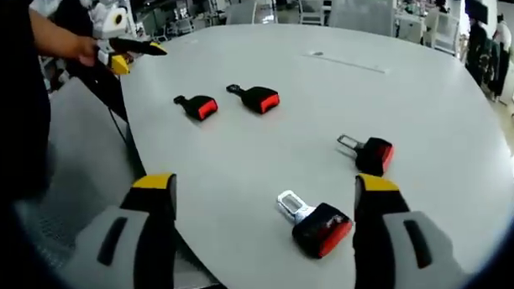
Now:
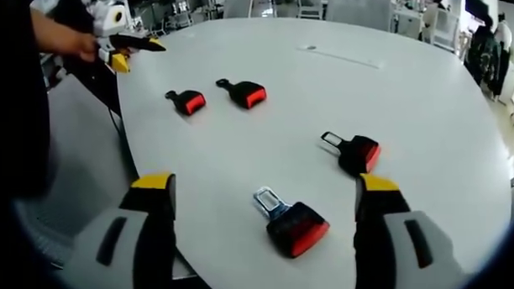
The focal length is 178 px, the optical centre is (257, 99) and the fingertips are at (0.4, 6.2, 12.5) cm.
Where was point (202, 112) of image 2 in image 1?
[215, 118]
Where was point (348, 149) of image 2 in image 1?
[364, 151]
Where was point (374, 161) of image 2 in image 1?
[388, 162]
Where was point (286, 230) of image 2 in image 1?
[312, 232]
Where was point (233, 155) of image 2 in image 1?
[250, 160]
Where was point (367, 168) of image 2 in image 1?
[383, 169]
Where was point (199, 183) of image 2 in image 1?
[214, 189]
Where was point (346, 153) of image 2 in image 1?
[362, 155]
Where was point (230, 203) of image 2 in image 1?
[249, 208]
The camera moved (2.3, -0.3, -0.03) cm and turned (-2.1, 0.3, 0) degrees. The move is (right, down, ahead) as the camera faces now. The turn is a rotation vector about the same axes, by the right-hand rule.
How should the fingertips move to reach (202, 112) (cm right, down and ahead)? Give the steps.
Match in image 1: (215, 118)
Lens distortion: too large to triangulate
Depth ≈ 34.3 cm
Right of the camera ≈ -10.9 cm
Down from the camera ≈ 2.8 cm
Offset = (right, down, depth) − fingertips = (-10.9, 2.8, 34.3) − (0.4, 6.2, 12.5) = (-11.3, -3.4, 21.8) cm
Between the fingers? no
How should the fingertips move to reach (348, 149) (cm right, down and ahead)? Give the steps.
Match in image 1: (364, 151)
Lens distortion: too large to triangulate
Depth ≈ 19.6 cm
Right of the camera ≈ 11.5 cm
Down from the camera ≈ 6.4 cm
Offset = (right, down, depth) − fingertips = (11.5, 6.4, 19.6) − (0.4, 6.2, 12.5) = (11.1, 0.2, 7.1) cm
Between the fingers? no
